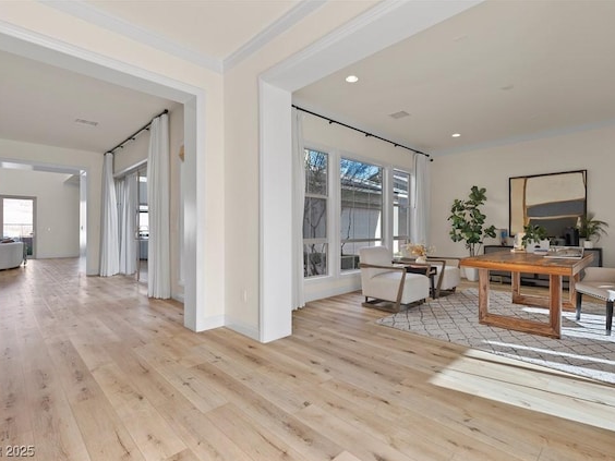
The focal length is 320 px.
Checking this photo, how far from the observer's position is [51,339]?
10.1 feet

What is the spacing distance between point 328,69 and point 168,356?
9.12 ft

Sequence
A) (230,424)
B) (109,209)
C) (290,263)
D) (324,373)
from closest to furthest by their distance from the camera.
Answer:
1. (230,424)
2. (324,373)
3. (290,263)
4. (109,209)

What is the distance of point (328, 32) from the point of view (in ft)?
8.01

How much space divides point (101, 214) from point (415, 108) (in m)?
6.85

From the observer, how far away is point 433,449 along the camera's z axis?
1500 mm

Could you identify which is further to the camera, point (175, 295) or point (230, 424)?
point (175, 295)

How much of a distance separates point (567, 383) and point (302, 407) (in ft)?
5.99

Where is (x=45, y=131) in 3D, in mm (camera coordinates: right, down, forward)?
(-4702, -1783, 5992)

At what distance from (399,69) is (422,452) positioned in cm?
354

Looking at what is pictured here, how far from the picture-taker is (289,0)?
2.55 m

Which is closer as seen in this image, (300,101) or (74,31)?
(74,31)

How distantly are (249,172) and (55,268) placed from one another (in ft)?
27.2

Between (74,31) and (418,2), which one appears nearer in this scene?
(418,2)

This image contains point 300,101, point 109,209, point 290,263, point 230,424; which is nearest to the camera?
point 230,424

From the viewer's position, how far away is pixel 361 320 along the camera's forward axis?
11.9ft

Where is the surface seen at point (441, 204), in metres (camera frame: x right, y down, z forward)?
(3.08, -0.60, 7.21)

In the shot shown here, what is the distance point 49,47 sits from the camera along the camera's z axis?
253 centimetres

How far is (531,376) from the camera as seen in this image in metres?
2.22

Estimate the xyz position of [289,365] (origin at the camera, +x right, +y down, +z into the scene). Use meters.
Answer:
(-0.13, 1.04, 2.47)

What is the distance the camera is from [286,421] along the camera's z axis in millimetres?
1754

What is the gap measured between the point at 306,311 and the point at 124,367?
2.16 m

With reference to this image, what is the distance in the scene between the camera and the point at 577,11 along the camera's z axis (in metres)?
2.55
